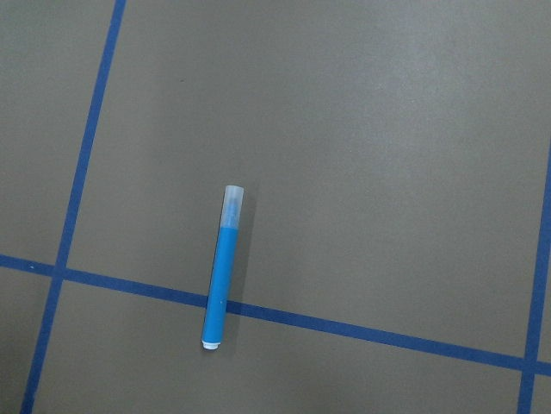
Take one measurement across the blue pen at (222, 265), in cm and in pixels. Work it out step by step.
Physical span ≈ 13.3 cm
Edge pixels: (210, 348), (234, 185)
Span in the image = √((234 − 210)² + (348 − 185)²) = 165 px
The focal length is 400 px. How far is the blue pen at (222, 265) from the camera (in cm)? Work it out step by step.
Distance = focal length × physical span ÷ span in the image = 400 × 13.3 ÷ 165 = 32.2 cm
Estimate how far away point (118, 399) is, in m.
0.328
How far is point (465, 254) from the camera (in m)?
0.325
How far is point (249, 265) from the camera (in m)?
0.335
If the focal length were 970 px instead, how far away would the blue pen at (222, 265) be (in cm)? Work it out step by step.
Distance = focal length × physical span ÷ span in the image = 970 × 13.3 ÷ 165 = 78.2 cm
